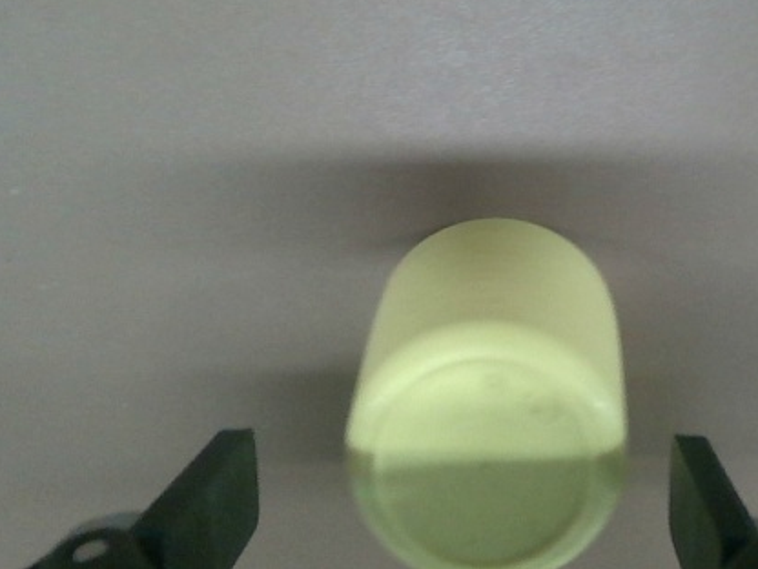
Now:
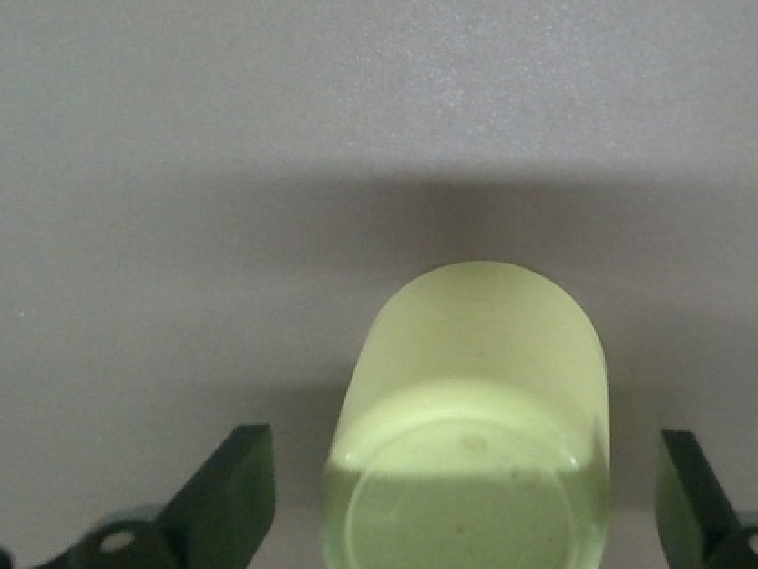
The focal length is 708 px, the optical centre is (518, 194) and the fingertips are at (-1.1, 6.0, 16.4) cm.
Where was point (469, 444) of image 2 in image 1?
[491, 383]
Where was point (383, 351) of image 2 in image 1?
[400, 302]
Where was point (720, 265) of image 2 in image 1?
[725, 213]
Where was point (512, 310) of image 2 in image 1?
[526, 260]
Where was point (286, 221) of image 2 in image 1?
[298, 186]
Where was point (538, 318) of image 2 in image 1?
[551, 267]
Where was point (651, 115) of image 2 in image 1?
[653, 69]
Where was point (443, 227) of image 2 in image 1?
[453, 188]
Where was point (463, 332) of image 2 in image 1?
[479, 281]
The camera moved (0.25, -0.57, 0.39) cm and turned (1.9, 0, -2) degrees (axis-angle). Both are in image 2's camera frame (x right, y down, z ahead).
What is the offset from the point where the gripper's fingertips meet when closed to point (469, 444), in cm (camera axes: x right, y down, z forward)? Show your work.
Match in image 1: (491, 383)
Lens distortion: small
Corrected for the turn = (491, 383) rotated by (-1.9, 0, 2) degrees = (484, 407)
Parallax in y = 407 - 444 = -37 px
Pixels from centre = 407 - 194 = 213 px
Depth = (focal length · move down - pixels from centre · move ahead) / parallax = (708 · (-0.57) - 213 · 0.39) / (-37) = (-403.56 - 83.07) / (-37) = -486.63 / (-37) = 13.2 cm
Right of the camera = (x - centre x) · depth / focal length = (469 - 518) · 13.2 / 708 = -0.9 cm
Down from the camera = (y - centre y) · depth / focal length = (444 - 194) · 13.2 / 708 = 4.7 cm
From the fingertips = (right, down, depth) - fingertips = (-0.9, 4.7, 13.2) - (-1.1, 6.0, 16.4) = (0.2, -1.3, -3.2) cm
Between the fingers? maybe
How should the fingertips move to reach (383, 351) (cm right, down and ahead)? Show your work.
Match in image 1: (400, 302)
Lens distortion: small
Corrected for the turn = (400, 302) rotated by (-1.9, 0, 2) degrees = (395, 322)
Parallax in y = 322 - 351 = -29 px
Pixels from centre = 322 - 194 = 128 px
Depth = (focal length · move down - pixels from centre · move ahead) / parallax = (708 · (-0.57) - 128 · 0.39) / (-29) = (-403.56 - 49.92) / (-29) = -453.48 / (-29) = 15.6 cm
Right of the camera = (x - centre x) · depth / focal length = (383 - 518) · 15.6 / 708 = -3.0 cm
Down from the camera = (y - centre y) · depth / focal length = (351 - 194) · 15.6 / 708 = 3.5 cm
From the fingertips = (right, down, depth) - fingertips = (-3.0, 3.5, 15.6) - (-1.1, 6.0, 16.4) = (-1.9, -2.5, -0.8) cm
Between the fingers? no
